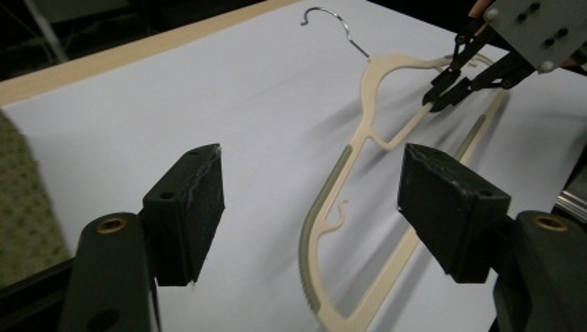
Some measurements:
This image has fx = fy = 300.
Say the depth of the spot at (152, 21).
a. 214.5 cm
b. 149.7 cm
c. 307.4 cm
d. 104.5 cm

d. 104.5 cm

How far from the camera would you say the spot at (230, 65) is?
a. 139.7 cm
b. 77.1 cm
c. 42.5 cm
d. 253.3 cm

c. 42.5 cm

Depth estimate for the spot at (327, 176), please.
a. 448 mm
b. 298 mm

b. 298 mm

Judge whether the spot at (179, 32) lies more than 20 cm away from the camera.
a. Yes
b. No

a. Yes

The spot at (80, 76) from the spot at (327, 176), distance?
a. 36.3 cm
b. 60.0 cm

a. 36.3 cm

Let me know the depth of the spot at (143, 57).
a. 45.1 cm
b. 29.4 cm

a. 45.1 cm

